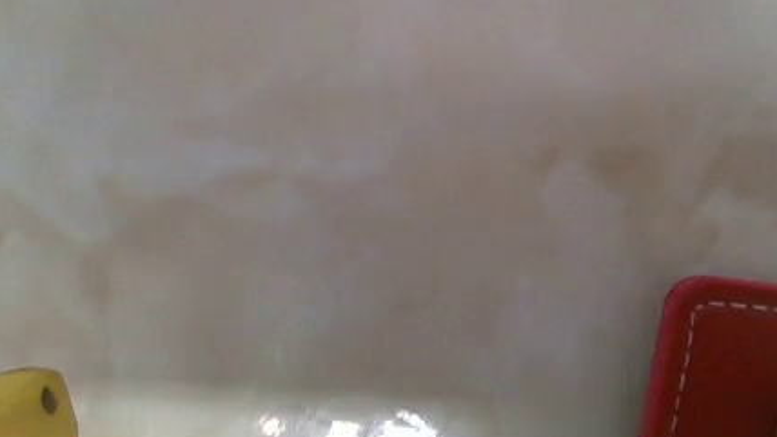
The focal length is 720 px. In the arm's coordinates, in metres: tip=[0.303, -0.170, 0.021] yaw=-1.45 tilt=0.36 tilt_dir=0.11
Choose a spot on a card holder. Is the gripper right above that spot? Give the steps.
Card holder: pixel (723, 436)
Where the gripper would land: (426, 380)
Offset right in the image ≈ 0.042 m
Offset up in the image ≈ -0.007 m
Image right, in the arm's axes = (cos(yaw), sin(yaw)) = (cos(-1.45), sin(-1.45)) = (0.121, -0.993)
Image up, in the arm's axes = (-sin(yaw), cos(yaw)) = (0.993, 0.121)
Move = offset right × image right + offset up × image up = 0.042 × (0.121, -0.993) + (-0.007) × (0.993, 0.121) = (-0.002, -0.043) m
New position = tip + move = (0.303, -0.170) + (-0.002, -0.043) = (0.301, -0.213) m
Distance to move = √((-0.002)² + (-0.043)²) = 0.043 m
Lined up (within 0.02 m)? 0.043 ≥ 0.02, so no
